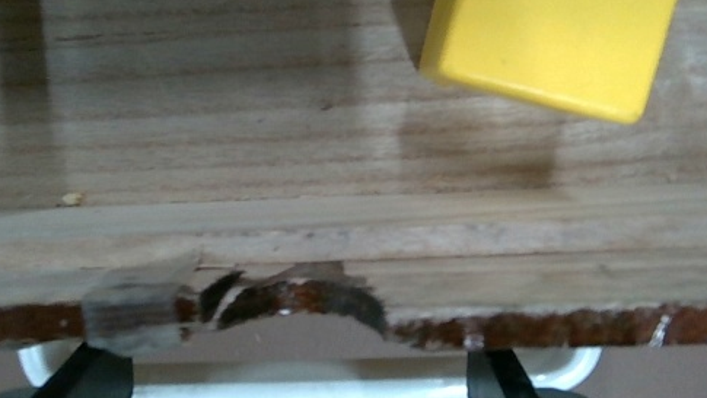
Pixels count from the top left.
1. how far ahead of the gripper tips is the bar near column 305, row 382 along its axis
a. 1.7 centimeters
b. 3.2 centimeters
a
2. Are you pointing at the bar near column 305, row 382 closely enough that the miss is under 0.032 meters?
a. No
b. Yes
b
